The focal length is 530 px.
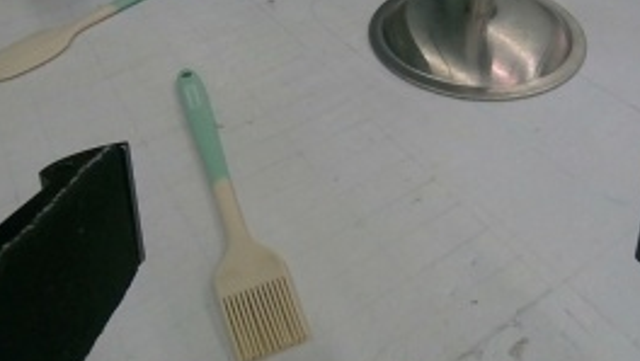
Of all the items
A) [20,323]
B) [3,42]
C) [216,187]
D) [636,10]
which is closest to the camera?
[20,323]

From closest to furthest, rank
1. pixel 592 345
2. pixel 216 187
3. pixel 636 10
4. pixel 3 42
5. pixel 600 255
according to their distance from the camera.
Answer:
pixel 592 345
pixel 600 255
pixel 216 187
pixel 636 10
pixel 3 42

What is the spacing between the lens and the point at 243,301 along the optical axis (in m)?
0.230

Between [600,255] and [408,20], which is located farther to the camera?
[408,20]

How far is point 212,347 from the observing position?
22.5 cm

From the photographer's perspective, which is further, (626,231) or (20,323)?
(626,231)

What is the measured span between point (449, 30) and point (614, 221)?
0.169 meters

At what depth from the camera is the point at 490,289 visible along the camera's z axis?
0.232 metres

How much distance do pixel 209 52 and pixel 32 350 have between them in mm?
324

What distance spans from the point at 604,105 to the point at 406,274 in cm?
16.8

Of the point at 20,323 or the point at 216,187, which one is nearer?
the point at 20,323

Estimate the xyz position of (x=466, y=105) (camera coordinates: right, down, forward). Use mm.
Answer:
(88, -45, 312)

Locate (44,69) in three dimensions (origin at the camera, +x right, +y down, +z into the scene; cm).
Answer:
(-19.2, -7.8, 36.7)

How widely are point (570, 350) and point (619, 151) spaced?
0.124 metres

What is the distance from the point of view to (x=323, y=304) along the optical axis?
23.4cm

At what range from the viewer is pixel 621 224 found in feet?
0.816

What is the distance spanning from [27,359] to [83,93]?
31.6 cm

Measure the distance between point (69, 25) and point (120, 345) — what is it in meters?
0.279

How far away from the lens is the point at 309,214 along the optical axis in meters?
0.267

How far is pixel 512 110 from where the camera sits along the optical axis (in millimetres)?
306

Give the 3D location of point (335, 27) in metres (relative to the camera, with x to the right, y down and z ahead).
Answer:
(0.012, -0.112, 0.377)

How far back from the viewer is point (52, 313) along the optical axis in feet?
0.228

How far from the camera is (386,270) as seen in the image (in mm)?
243
